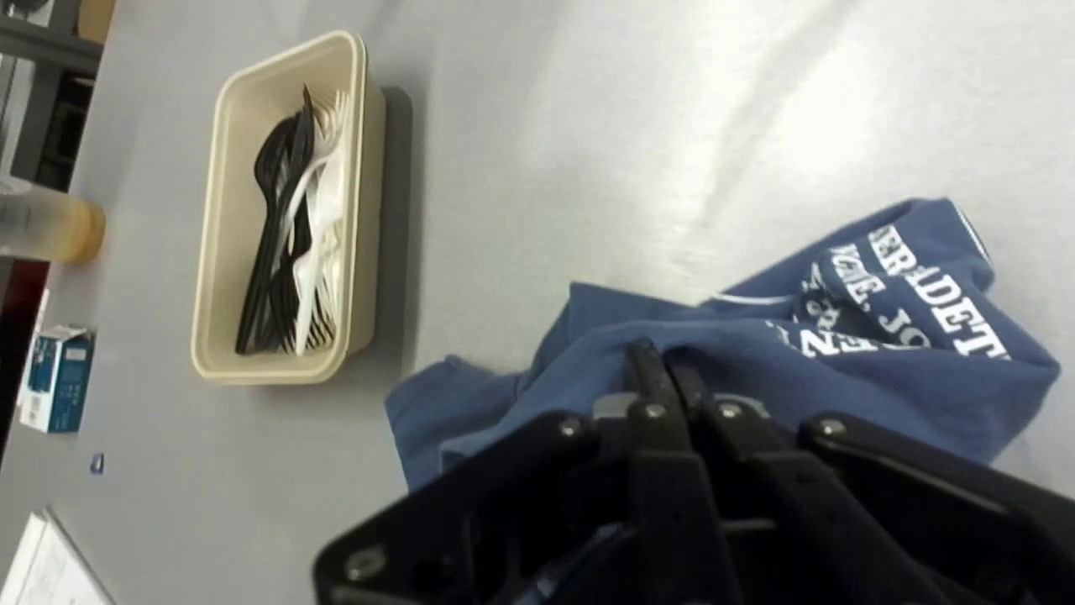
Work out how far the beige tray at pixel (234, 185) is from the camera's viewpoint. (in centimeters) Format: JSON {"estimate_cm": 45.5}
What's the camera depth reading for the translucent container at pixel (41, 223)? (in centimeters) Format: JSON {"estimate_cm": 58.0}
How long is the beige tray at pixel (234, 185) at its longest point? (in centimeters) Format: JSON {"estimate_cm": 22.1}
